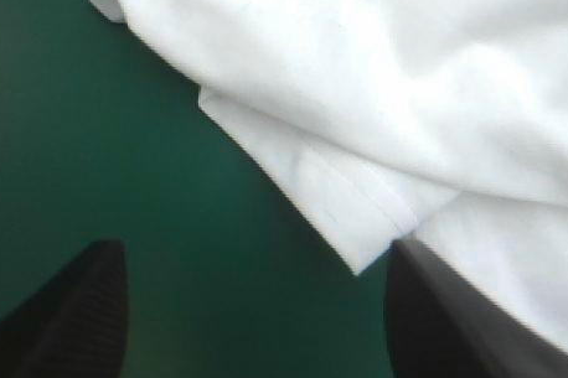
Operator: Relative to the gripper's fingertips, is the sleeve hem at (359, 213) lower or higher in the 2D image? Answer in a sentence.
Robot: The sleeve hem at (359, 213) is higher in the 2D image.
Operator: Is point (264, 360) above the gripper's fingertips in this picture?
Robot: No.
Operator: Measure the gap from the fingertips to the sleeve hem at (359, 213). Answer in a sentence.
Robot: The straight-line distance between the gripper tips and the sleeve hem at (359, 213) is 56 millimeters.
